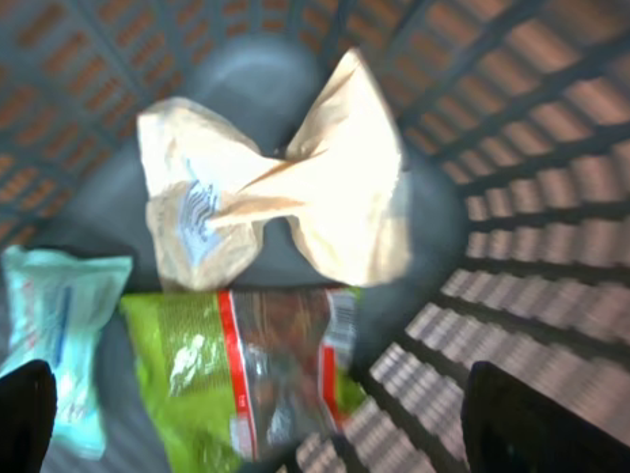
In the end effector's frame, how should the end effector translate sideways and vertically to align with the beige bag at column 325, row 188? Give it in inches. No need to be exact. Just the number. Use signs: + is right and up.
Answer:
[2, -1]
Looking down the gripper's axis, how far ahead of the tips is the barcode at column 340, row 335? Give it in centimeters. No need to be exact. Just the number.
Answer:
16
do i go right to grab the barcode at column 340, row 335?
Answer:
yes
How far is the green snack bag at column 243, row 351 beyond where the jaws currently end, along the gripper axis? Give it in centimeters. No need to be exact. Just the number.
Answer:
14
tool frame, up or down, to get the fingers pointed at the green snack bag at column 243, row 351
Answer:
down
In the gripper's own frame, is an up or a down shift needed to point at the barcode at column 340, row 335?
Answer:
down
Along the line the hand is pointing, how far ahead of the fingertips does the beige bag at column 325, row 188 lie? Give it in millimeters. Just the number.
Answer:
178
